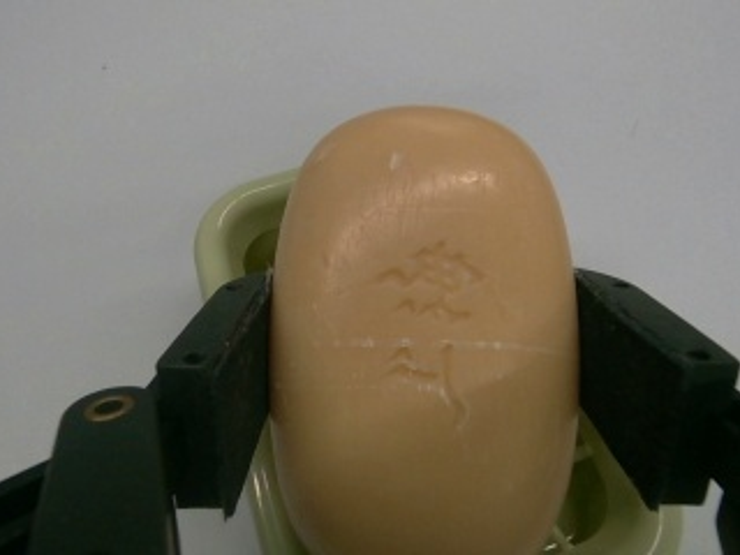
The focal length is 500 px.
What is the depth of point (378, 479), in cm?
7.4
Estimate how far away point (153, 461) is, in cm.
5.6
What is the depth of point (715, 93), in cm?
19.1
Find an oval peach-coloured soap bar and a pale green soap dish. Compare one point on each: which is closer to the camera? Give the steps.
Oval peach-coloured soap bar: at (426, 315), depth ≈ 7.8 cm
Pale green soap dish: at (607, 523), depth ≈ 10.5 cm
Depths: 7.8 < 10.5
Answer: oval peach-coloured soap bar
